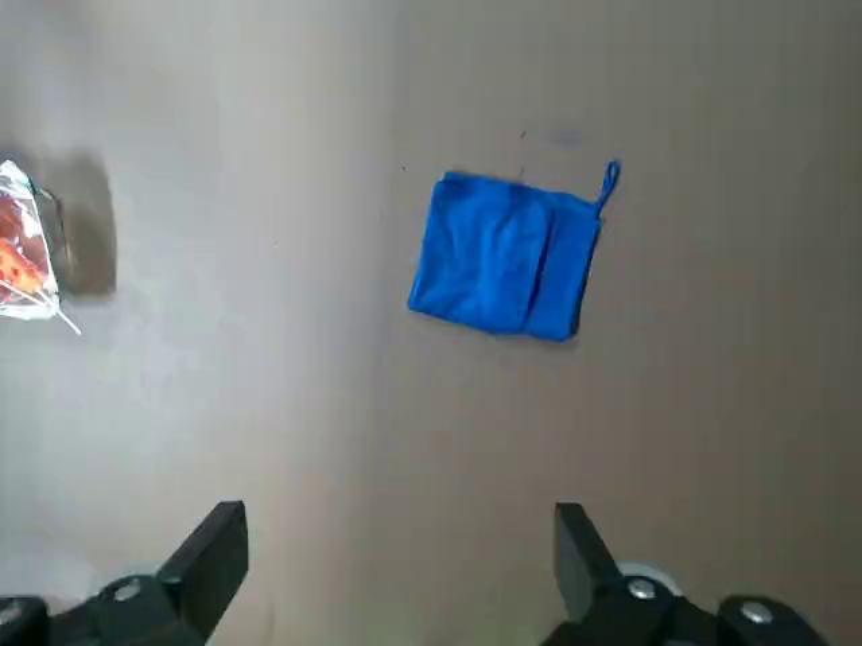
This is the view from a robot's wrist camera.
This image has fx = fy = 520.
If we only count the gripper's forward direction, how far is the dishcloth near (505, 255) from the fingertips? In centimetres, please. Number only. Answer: 38.5
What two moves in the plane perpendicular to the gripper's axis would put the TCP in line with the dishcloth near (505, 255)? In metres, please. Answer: right: 0.081 / up: 0.082
